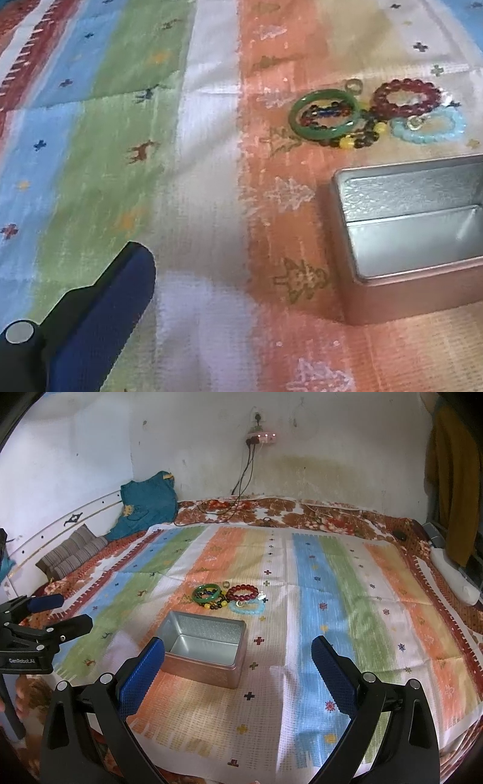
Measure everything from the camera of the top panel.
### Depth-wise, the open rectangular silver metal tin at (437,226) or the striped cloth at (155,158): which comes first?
open rectangular silver metal tin

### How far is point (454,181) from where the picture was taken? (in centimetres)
28.9

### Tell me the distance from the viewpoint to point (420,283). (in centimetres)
22.7

